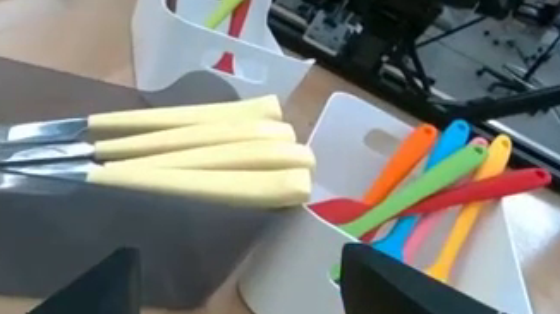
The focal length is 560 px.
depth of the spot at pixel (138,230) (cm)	24
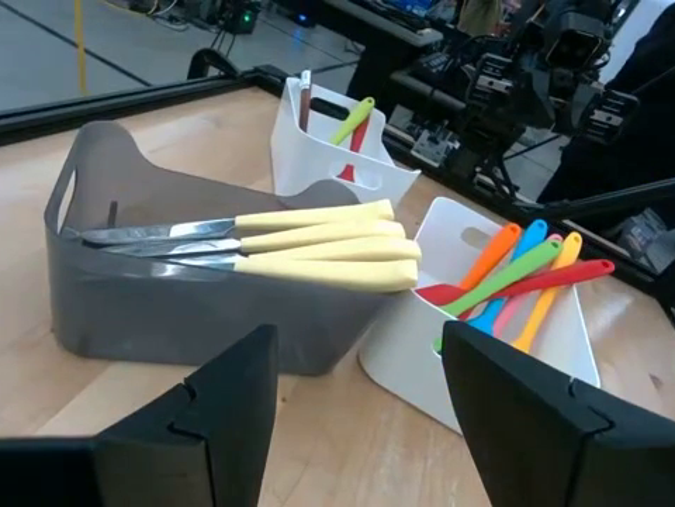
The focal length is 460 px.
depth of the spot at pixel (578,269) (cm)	39
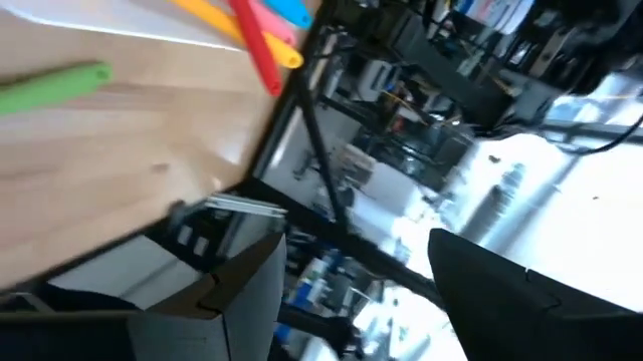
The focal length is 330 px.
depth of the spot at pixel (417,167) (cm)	414
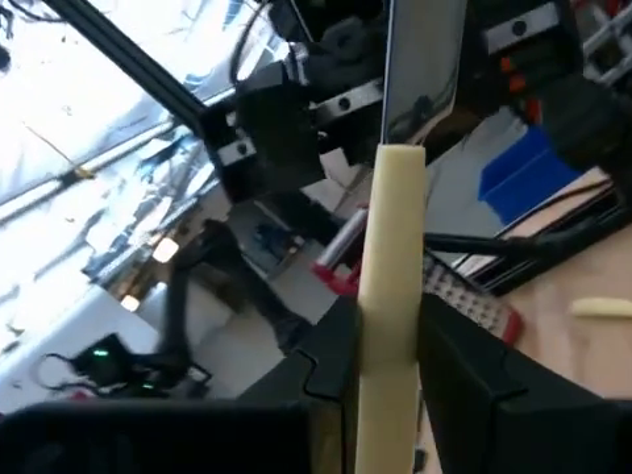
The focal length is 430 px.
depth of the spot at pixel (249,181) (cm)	24
